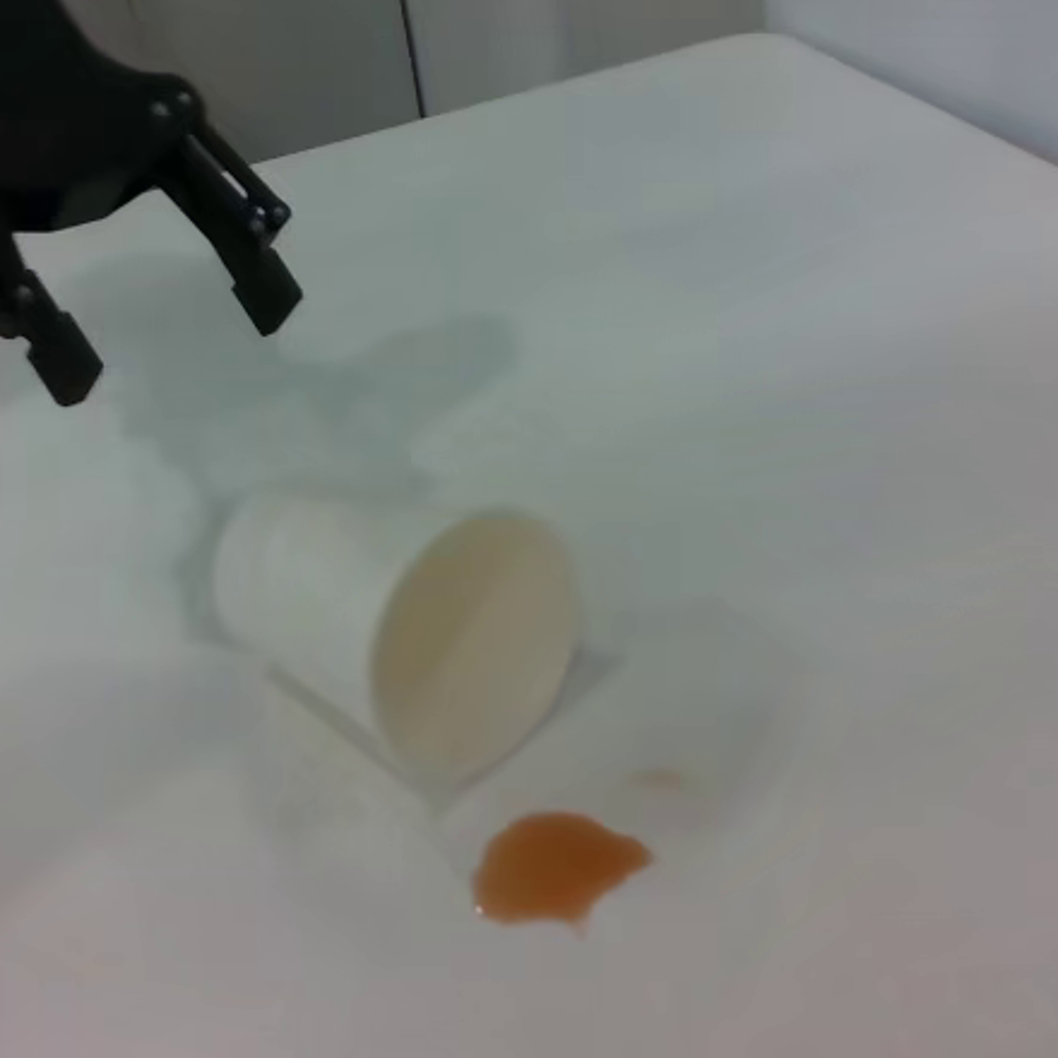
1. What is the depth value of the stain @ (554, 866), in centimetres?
Somewhere near 37.1 centimetres.
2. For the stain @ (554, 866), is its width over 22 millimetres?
Yes.
